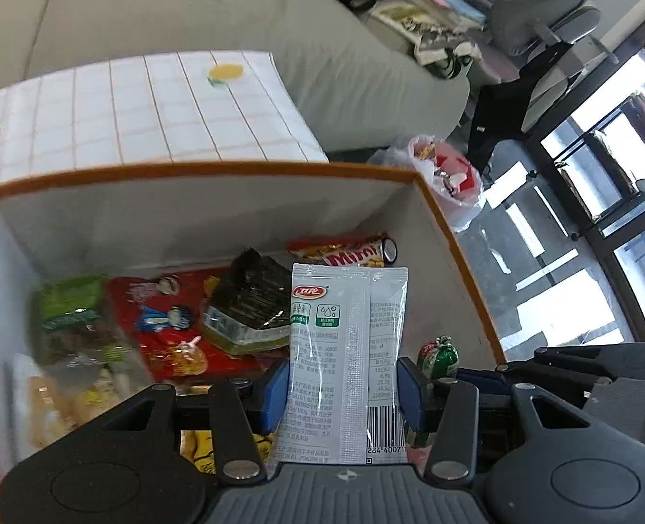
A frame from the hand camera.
(1) Say how far pixel (83, 285) is from pixel (603, 133).
A: 3035mm
B: 4435mm
C: 2077mm
D: 6480mm
Solution: C
(2) What's the distance from my viewpoint to pixel (256, 157)?
A: 352mm
B: 217mm
C: 133mm
Solution: A
(3) Which is nearer to the camera, would you say: pixel (460, 81) or pixel (83, 285)?
A: pixel (460, 81)
B: pixel (83, 285)
Solution: B
(4) Straight-line distance, pixel (460, 81) to pixel (57, 295)?
A: 1375mm
B: 942mm
Solution: B
